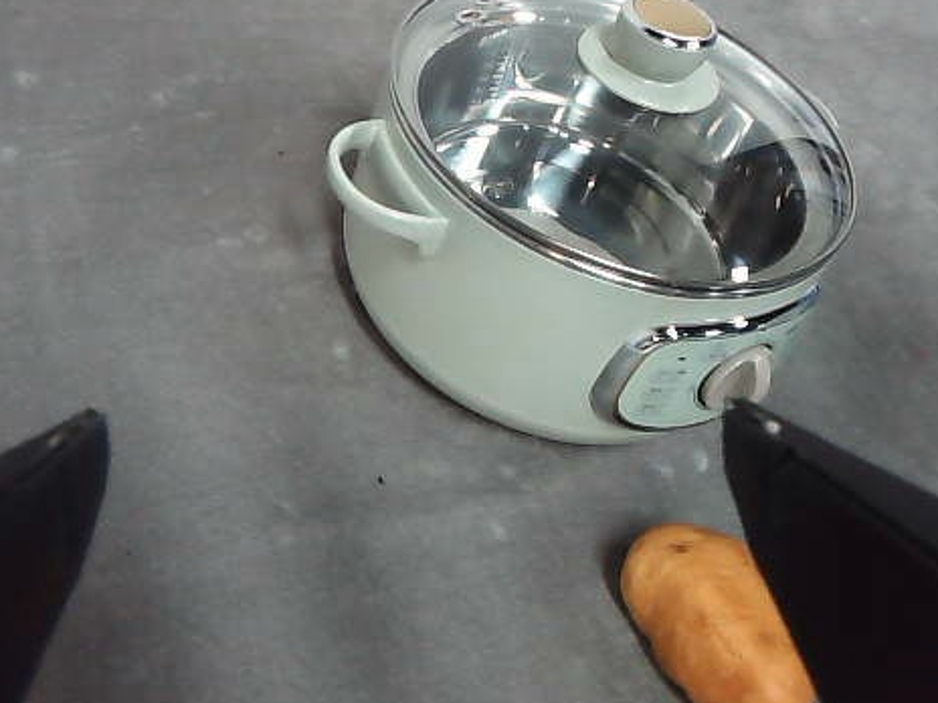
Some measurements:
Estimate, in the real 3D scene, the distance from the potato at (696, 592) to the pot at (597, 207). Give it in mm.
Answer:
Approximately 247mm
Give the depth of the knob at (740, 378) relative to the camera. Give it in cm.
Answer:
Approximately 41.6cm
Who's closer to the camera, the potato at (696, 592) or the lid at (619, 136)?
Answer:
The potato
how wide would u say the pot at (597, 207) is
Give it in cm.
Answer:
Approximately 21.7cm
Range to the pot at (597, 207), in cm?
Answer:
Approximately 56.6cm
